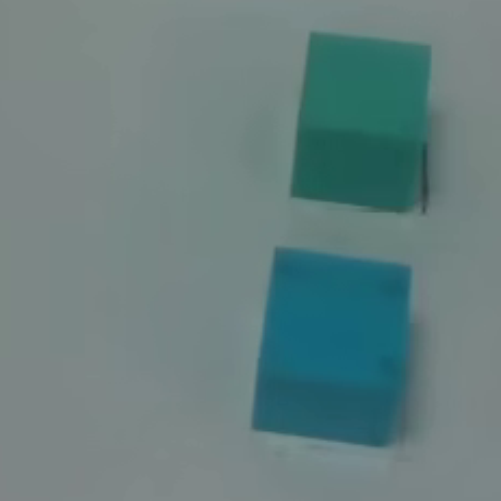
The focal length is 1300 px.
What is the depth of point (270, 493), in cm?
36.6
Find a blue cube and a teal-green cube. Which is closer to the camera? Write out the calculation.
Blue cube: pixel (332, 343), depth: about 36.2 cm
Teal-green cube: pixel (365, 118), depth: about 39.9 cm
Compare the depths: 36.2 < 39.9
Closer to the camera: blue cube
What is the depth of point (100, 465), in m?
0.370
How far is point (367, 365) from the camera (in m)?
0.359
